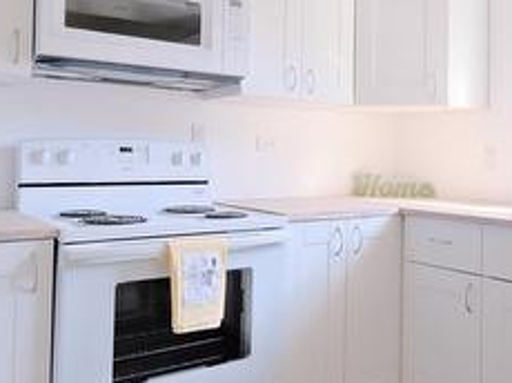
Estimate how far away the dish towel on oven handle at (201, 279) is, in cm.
175.1
